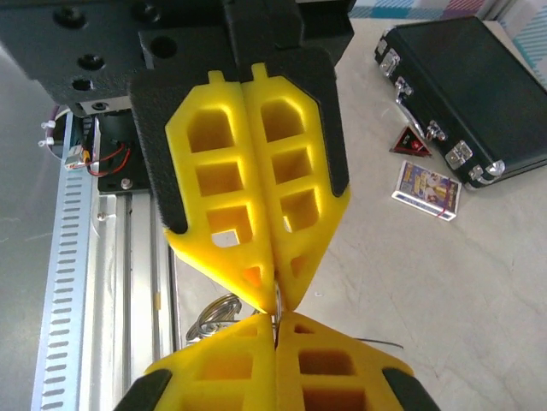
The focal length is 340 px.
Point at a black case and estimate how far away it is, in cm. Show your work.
Pixel: (472, 100)
Edges: (405, 25), (532, 168)
Apparent span = √((532 - 405)² + (168 - 25)²) = 191 px
True span ≈ 29.9 cm
Depth = focal length × true span / apparent span = 340 × 29.9 / 191 = 53.2 cm
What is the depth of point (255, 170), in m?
0.084
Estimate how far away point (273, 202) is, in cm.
8.6
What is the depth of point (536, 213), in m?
0.502
